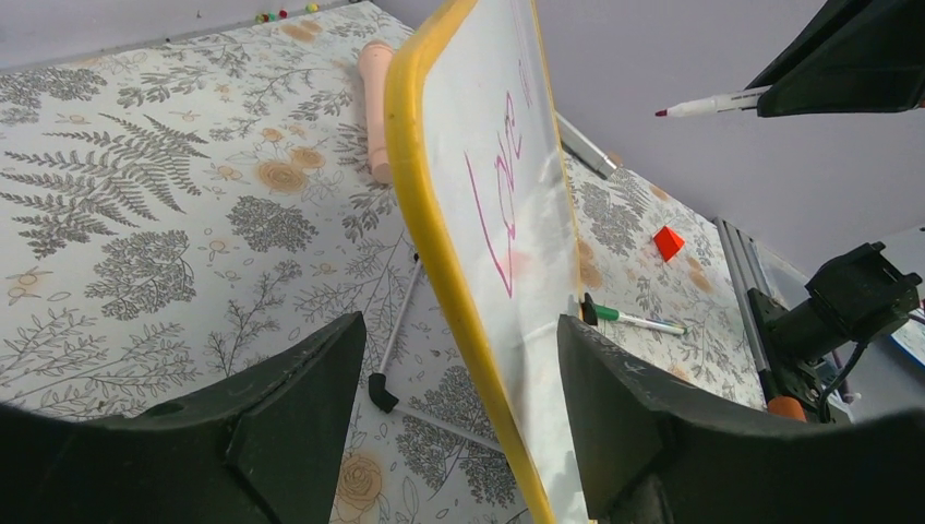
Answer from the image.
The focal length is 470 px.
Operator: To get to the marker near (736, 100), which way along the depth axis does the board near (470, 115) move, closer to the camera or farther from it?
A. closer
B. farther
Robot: B
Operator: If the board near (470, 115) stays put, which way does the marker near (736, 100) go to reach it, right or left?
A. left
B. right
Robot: A
